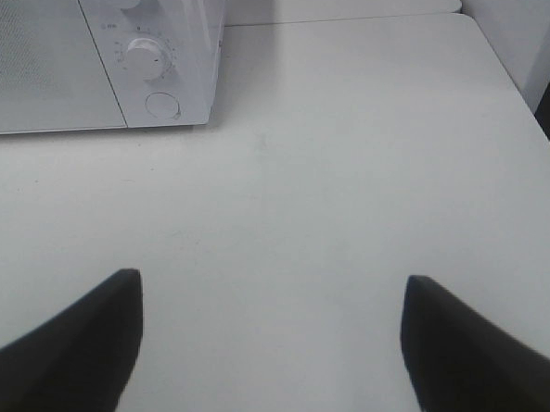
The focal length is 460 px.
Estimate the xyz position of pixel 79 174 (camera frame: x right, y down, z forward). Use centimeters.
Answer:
(-20.9, -3.4, 49.9)

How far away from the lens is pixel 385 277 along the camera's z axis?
1.296 ft

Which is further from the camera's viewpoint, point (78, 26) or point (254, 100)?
point (254, 100)

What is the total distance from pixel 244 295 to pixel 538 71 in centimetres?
42.2

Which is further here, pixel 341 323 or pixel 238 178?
pixel 238 178

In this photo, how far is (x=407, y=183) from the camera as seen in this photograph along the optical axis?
457 mm

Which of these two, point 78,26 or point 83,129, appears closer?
point 78,26

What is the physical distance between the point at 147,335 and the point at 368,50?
0.562 meters

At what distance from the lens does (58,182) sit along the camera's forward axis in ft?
1.621

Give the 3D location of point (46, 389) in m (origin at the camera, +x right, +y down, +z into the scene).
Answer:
(-0.035, 0.028, 0.073)

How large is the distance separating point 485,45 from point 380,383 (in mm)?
460

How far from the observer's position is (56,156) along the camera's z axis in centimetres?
51.9

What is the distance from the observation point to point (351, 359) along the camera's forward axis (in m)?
0.354

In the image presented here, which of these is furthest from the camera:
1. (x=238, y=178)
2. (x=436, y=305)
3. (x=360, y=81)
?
(x=360, y=81)

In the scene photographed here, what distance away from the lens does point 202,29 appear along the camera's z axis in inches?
19.00

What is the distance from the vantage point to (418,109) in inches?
20.62

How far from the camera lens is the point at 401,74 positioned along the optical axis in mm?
567

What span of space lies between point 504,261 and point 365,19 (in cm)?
40.3

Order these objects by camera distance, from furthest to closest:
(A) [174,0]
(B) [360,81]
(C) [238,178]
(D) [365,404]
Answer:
(B) [360,81] → (C) [238,178] → (A) [174,0] → (D) [365,404]

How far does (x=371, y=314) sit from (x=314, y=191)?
5.39 inches

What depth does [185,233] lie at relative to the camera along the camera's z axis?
440 millimetres

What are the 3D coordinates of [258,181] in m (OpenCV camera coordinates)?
(-0.017, -0.026, 0.474)

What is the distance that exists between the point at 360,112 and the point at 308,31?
0.605 feet
